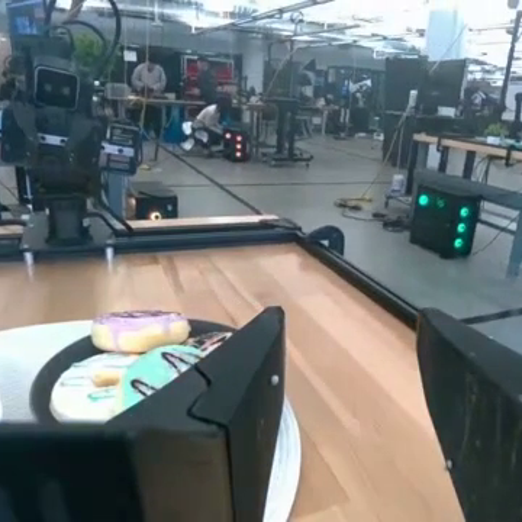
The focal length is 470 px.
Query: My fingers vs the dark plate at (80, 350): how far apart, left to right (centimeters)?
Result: Probably 20.1 centimeters left.
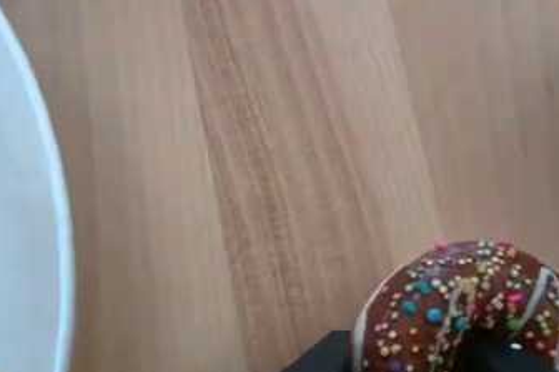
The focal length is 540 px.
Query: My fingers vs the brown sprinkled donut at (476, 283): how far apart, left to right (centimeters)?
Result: Probably 1.5 centimeters right.
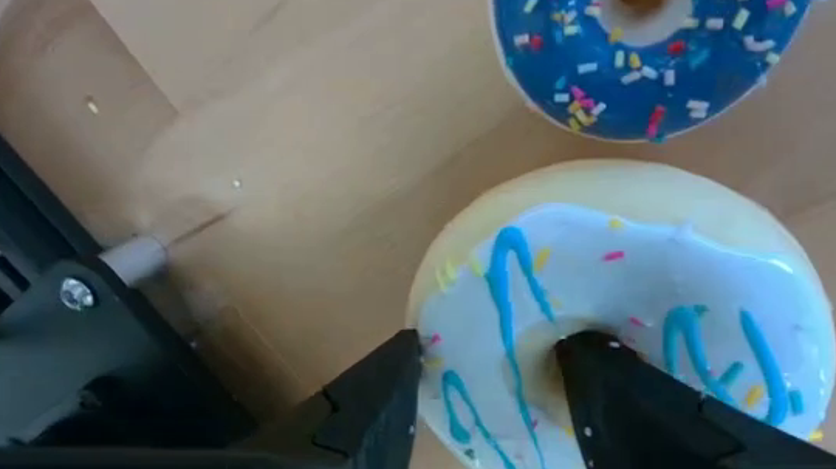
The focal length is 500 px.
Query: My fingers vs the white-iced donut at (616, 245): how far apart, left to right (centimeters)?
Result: Probably 2.4 centimeters right.
